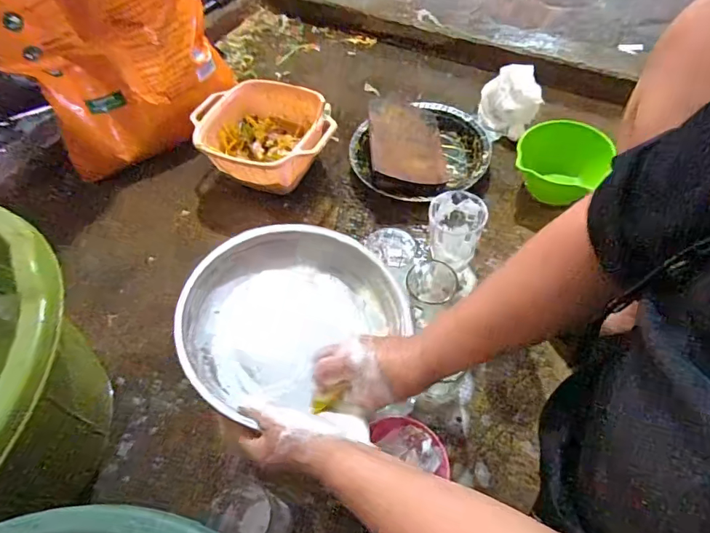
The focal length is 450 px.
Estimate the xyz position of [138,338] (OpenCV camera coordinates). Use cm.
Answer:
(-37.9, 12.7, 78.3)

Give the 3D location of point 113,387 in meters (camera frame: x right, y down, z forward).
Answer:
(-0.391, 0.195, 0.723)

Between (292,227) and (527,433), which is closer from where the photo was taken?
(292,227)

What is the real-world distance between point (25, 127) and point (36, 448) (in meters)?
0.79

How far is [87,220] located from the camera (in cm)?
90.6

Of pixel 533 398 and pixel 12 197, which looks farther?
pixel 12 197

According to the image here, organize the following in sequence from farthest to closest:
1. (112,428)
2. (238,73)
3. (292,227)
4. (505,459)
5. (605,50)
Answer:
1. (238,73)
2. (605,50)
3. (112,428)
4. (505,459)
5. (292,227)

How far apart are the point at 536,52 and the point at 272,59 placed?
663 mm

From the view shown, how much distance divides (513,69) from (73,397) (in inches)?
38.93

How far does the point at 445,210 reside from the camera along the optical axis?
2.226 ft

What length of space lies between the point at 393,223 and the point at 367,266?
318mm

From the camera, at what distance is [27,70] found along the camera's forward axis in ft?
2.71

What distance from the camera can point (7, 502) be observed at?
550 millimetres

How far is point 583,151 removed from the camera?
824 mm

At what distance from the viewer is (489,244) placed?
81.2 centimetres

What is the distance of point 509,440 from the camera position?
63.4 cm

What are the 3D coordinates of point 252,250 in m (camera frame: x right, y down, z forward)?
(-0.124, -0.019, 0.544)

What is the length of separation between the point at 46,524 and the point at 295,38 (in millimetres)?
1217

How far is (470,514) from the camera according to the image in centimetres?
31.5

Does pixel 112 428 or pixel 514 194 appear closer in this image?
pixel 112 428

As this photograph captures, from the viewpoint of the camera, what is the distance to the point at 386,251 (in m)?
0.69

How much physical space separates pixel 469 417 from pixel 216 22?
1274mm

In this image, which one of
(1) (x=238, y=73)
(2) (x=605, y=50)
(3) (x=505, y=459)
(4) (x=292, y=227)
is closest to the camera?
(4) (x=292, y=227)
